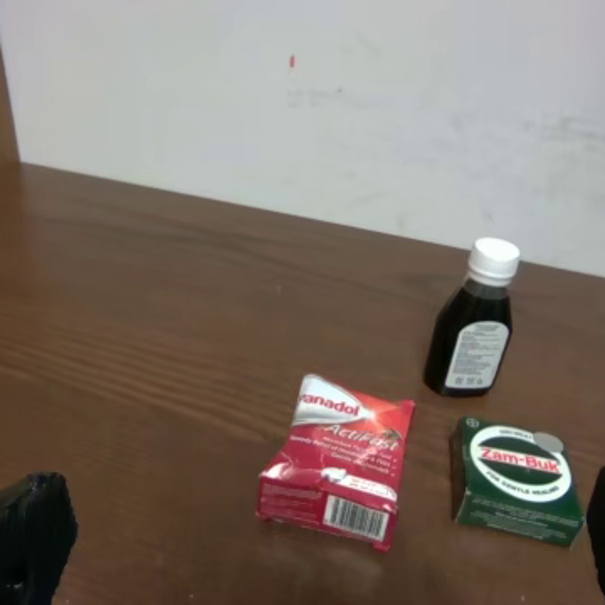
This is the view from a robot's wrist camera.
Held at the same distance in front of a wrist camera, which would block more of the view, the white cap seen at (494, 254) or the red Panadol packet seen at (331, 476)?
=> the red Panadol packet
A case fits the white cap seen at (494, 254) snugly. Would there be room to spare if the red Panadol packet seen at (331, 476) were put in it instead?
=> no
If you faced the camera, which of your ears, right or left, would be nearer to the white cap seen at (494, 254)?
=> left
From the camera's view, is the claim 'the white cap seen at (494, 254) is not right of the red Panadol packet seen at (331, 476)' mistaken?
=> yes
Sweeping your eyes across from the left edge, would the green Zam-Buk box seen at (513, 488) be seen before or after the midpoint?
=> after
